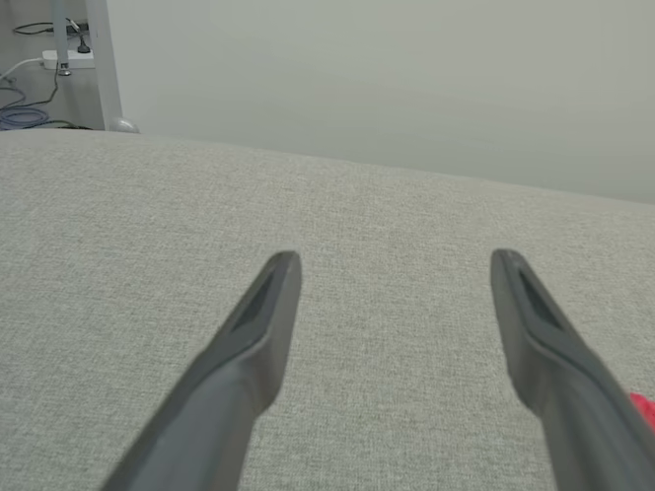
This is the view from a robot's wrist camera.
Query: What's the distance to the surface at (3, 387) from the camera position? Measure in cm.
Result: ~22.3 cm.
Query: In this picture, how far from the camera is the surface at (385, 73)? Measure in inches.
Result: ~24.4 in.
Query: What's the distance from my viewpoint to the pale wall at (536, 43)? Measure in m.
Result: ~0.561 m.
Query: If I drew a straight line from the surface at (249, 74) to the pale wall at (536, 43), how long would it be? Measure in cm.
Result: ~37.4 cm.
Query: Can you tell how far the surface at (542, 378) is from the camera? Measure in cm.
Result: ~7.5 cm.
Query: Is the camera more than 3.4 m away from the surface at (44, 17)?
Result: No.
